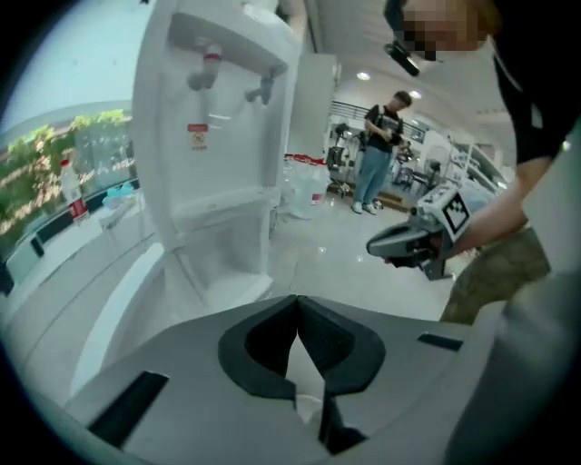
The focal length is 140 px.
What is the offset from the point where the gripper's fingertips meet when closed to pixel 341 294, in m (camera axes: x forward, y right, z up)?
(0.503, 0.229, -0.255)

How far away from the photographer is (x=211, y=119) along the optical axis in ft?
0.564

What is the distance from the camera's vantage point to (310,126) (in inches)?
54.08

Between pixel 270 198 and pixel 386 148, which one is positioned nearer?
pixel 270 198

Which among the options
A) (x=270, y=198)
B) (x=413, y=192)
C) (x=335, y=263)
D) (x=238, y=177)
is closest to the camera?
(x=238, y=177)

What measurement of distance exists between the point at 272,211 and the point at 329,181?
2.018 ft

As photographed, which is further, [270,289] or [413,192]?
[413,192]

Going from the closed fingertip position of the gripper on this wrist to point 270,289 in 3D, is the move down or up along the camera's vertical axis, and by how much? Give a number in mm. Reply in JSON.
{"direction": "down", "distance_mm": 208}

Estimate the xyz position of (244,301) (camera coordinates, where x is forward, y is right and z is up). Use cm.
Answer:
(47.3, -18.4, -26.9)

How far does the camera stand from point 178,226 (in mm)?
179

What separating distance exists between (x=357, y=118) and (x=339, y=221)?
23.549 ft

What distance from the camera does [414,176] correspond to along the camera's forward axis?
9.909 feet

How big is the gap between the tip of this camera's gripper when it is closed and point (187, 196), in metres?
0.227

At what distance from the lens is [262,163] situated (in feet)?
1.009

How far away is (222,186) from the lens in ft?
0.816

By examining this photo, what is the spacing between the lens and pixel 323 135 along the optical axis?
1403 mm

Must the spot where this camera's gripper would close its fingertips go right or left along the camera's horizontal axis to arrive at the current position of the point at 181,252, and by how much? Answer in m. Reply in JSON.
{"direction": "left", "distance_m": 0.217}

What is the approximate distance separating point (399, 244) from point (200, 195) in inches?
13.77

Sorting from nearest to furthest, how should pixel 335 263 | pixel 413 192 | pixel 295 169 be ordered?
pixel 335 263, pixel 295 169, pixel 413 192

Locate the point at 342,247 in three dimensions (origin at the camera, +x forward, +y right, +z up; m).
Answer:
(0.952, 0.357, -0.117)

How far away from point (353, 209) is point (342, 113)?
6765mm

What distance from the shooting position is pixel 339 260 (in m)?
0.830

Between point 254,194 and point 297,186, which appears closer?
point 254,194

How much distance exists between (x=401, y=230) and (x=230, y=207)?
324mm

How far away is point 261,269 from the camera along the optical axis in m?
0.550

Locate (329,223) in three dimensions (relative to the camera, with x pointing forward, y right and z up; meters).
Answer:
(1.224, 0.336, 0.068)

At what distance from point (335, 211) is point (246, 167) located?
1374 millimetres
